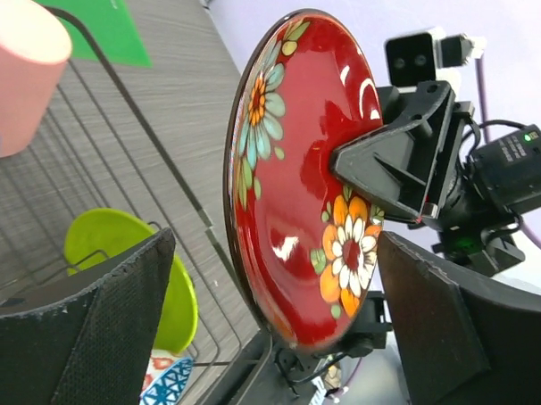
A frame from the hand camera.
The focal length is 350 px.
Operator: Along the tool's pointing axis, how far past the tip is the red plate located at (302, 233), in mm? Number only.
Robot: 6
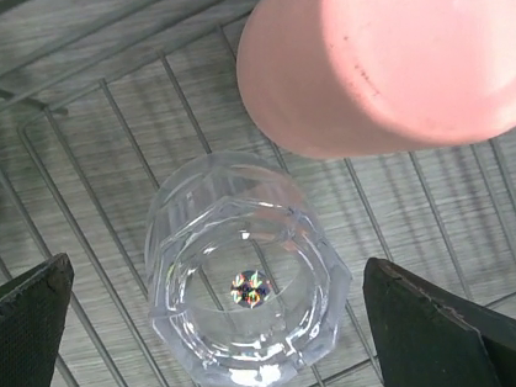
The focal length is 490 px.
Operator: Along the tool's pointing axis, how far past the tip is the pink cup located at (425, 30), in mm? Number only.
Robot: 12
